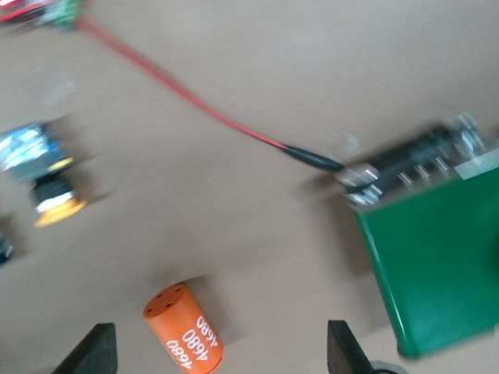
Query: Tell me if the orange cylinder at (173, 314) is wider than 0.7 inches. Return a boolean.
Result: true
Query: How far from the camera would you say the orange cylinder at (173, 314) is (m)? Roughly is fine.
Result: about 0.31 meters
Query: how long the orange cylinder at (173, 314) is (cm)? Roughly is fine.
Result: about 9 centimeters
